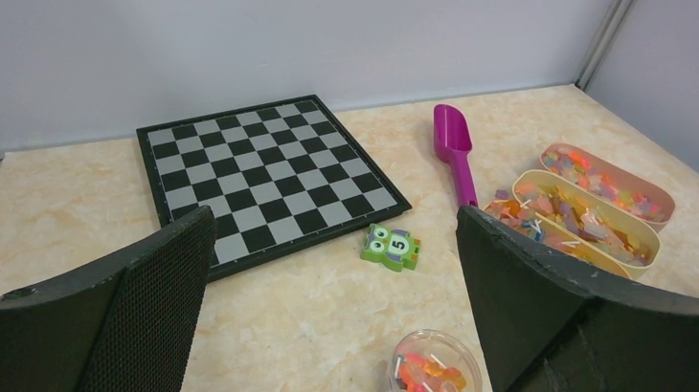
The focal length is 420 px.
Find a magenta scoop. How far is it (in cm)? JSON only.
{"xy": [452, 136], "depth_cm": 68.8}
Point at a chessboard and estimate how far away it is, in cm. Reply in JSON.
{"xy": [268, 163], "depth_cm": 62.1}
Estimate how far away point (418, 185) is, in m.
0.640
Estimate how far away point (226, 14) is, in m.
0.630
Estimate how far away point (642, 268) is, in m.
0.498
